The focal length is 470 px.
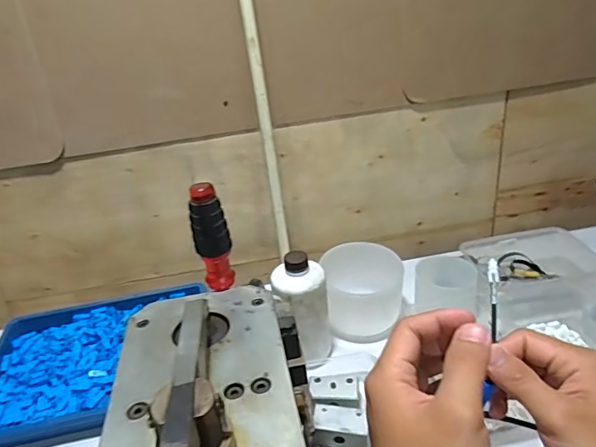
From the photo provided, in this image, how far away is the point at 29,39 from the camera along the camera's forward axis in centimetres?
69.8

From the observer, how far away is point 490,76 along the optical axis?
2.845ft

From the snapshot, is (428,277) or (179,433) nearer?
(179,433)

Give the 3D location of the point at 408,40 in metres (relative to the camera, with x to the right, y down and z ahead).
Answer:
(0.184, -0.306, 0.789)

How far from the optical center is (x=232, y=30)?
73.9cm

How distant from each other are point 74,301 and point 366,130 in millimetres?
662

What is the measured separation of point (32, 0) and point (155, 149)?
0.906ft

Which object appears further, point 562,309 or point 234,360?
point 562,309

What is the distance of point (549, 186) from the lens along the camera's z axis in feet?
3.251

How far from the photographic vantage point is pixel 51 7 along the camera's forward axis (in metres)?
0.687

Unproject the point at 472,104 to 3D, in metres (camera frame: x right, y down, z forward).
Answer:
(0.323, -0.221, 0.878)

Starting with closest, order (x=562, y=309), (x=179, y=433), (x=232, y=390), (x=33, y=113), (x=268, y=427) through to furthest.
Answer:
(x=179, y=433), (x=268, y=427), (x=232, y=390), (x=562, y=309), (x=33, y=113)

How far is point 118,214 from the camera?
0.861m

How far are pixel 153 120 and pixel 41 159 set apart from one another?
19.8 centimetres

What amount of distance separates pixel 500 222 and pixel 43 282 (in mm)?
932

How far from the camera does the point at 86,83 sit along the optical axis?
747 mm

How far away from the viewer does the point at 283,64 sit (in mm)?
782

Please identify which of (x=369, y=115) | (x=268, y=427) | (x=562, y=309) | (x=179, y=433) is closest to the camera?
(x=179, y=433)

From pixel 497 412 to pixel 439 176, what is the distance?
639 millimetres

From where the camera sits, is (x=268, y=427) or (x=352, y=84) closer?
(x=268, y=427)

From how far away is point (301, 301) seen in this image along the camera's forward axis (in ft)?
1.920

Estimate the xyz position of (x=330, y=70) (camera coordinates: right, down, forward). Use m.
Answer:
(0.055, -0.261, 0.801)

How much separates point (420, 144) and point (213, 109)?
39.1 cm
